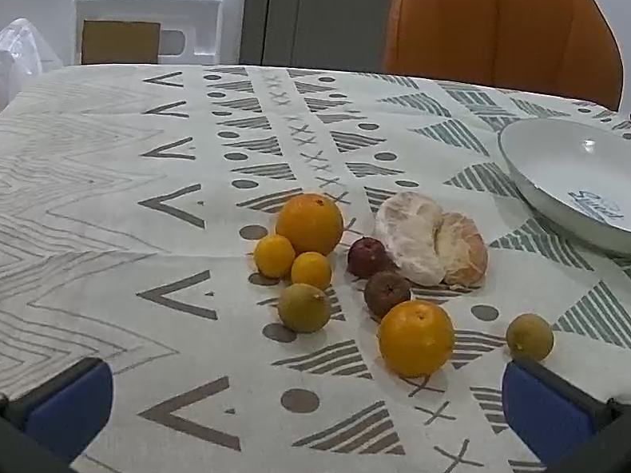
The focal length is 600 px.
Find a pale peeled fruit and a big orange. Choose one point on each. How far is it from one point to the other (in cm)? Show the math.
Pale peeled fruit: at (407, 220), depth ≈ 38.4 cm
Big orange: at (417, 331), depth ≈ 27.9 cm
Difference in the image plane ≈ 5.5 cm
Depth difference = 38.4 - 27.9 = 10.5 cm
Total distance = √(difference in the image plane² + depth difference²) = √(5.5² + 10.5²) = 11.9 cm
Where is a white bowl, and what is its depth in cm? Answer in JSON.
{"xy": [603, 188], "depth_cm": 49.8}
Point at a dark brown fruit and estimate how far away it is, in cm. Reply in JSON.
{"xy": [386, 288], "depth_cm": 32.1}
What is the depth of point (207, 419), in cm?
24.9
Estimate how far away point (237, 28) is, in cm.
176.4
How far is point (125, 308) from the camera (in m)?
0.301
